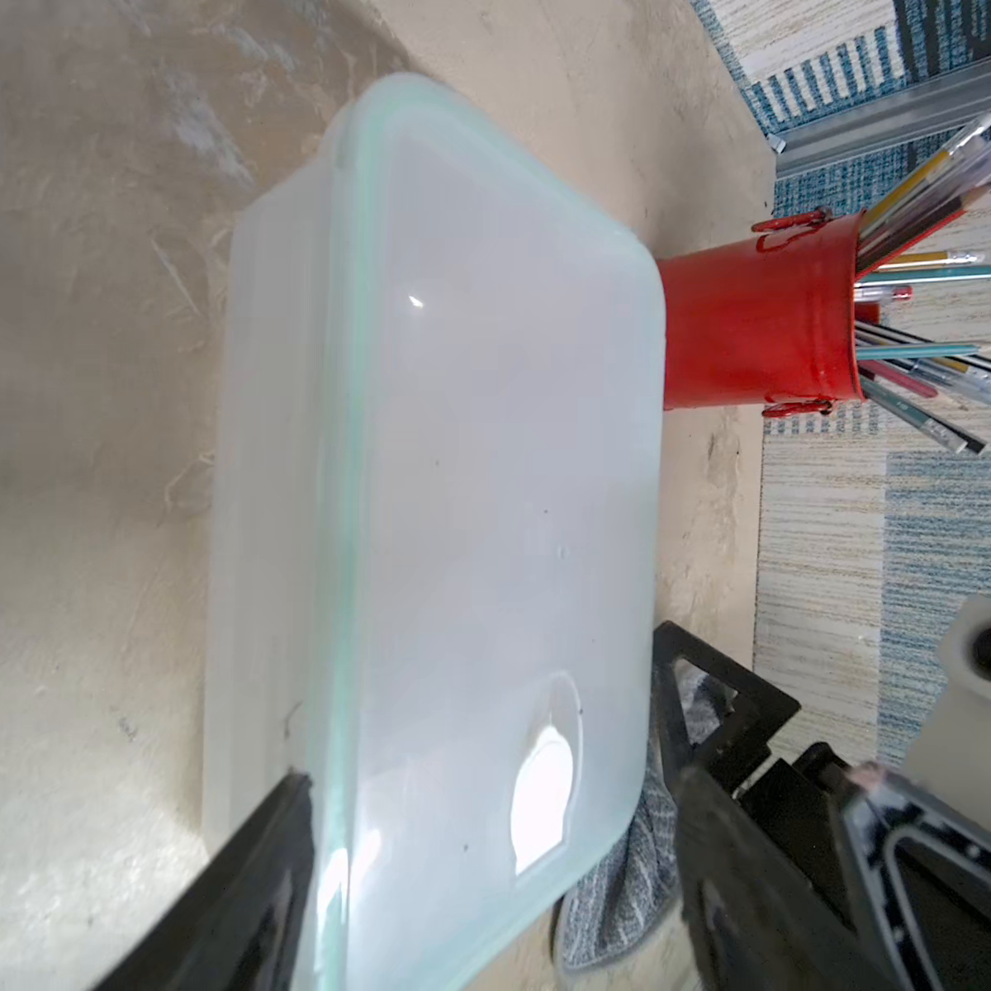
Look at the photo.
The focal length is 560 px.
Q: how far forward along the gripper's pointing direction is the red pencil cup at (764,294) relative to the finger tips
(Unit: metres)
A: About 0.24m.
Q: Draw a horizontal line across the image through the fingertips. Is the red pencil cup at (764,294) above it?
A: Yes.
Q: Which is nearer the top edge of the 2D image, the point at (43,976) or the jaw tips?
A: The jaw tips.
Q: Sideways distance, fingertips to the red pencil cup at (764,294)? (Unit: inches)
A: 6in to the right.
